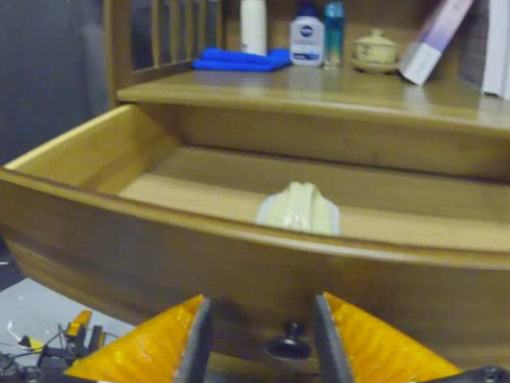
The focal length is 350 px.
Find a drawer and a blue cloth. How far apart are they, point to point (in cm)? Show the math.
Drawer: pixel (170, 260), depth ~ 16.8 cm
Blue cloth: pixel (243, 59), depth ~ 53.1 cm
Offset in the image plane ~ 24.6 cm
Depth offset = 53.1 - 16.8 = 36.3 cm
Straight-line distance = sqrt(offset in the image plane**2 + depth offset**2) = sqrt(24.6**2 + 36.3**2) = 43.9 cm
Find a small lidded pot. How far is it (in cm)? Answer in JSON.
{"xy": [375, 50], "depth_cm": 52.1}
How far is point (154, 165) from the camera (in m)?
0.447
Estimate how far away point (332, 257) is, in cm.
13.5
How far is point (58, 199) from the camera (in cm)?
17.6
